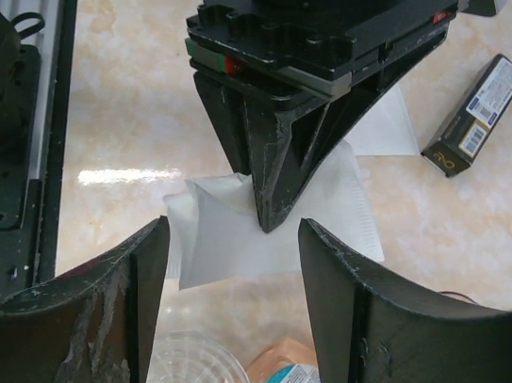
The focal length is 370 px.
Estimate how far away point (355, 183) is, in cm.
21.9
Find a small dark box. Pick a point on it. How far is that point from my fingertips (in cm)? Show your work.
Where the fingertips would meet: pixel (233, 228), depth ≈ 14.9 cm
Small dark box: pixel (454, 149), depth ≈ 40.6 cm
Forward = object depth - fingertip depth = 40.6 - 14.9 = 25.7 cm
Right of the fingertips ≈ 23.7 cm
Down from the fingertips ≈ -5.2 cm
Total distance = √(forward² + right² + down²) = √(25.7² + 23.7² + (-5.2)²) = 35.3 cm
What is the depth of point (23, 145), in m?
0.350
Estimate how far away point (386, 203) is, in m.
0.413
